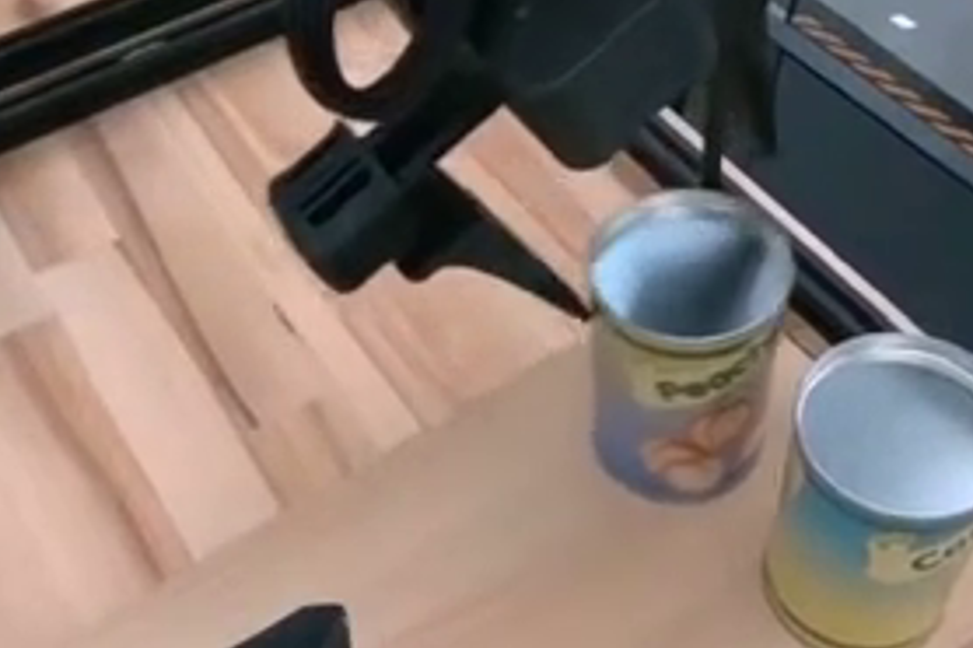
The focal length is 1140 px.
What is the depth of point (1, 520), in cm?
49.5
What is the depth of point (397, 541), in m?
0.433
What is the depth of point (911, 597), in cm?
36.5
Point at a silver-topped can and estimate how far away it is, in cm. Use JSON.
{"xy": [684, 341], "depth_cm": 36.3}
